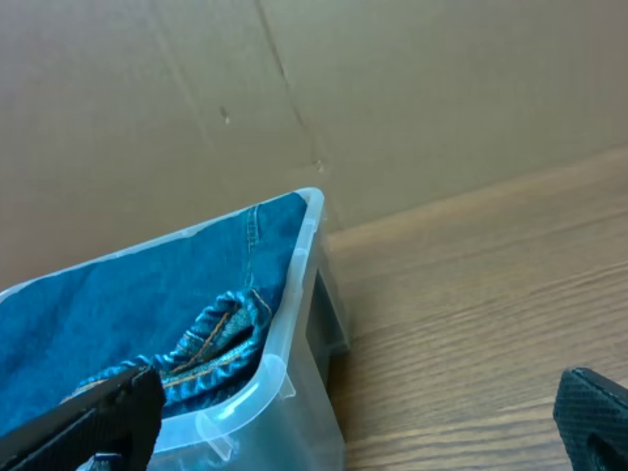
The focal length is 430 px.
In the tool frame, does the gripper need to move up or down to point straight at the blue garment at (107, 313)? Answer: down
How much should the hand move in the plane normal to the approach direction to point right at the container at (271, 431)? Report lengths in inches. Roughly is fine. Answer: 2 inches to the left, 4 inches down
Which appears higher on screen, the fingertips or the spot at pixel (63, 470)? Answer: the fingertips
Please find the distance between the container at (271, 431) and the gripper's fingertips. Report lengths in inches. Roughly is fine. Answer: 5 inches
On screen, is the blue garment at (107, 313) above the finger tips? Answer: yes
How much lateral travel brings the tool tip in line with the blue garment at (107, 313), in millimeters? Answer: 209 millimeters to the left
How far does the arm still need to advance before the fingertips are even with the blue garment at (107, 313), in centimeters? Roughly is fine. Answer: 22 centimeters
